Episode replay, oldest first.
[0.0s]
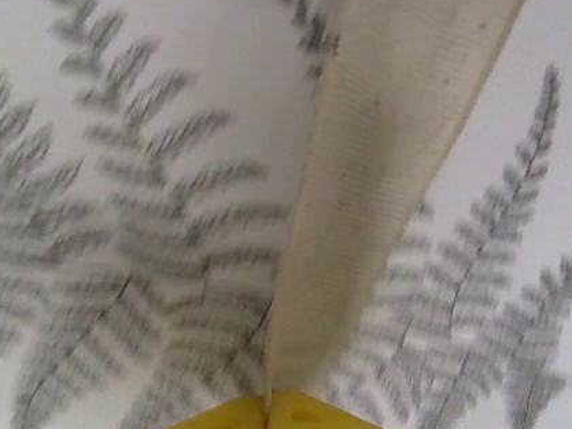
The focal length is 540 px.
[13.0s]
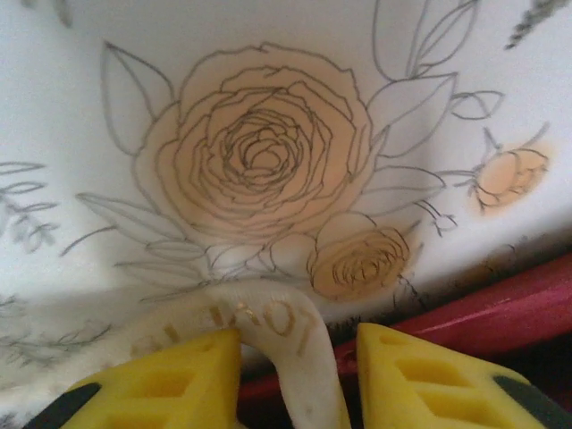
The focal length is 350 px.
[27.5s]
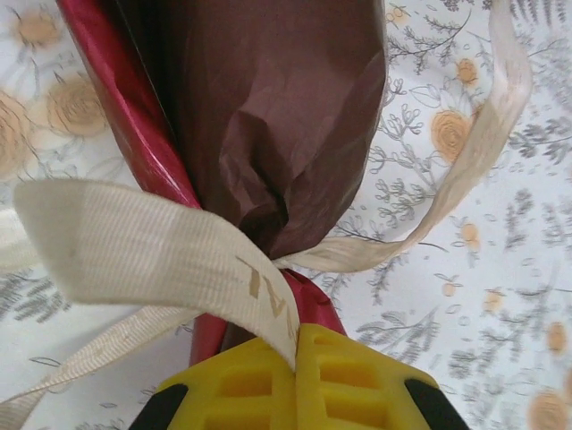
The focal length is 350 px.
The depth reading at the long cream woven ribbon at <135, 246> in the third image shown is 2 inches.
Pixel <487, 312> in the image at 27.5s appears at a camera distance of 9 inches.
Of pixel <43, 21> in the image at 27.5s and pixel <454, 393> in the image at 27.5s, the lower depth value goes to pixel <43, 21> in the image at 27.5s.
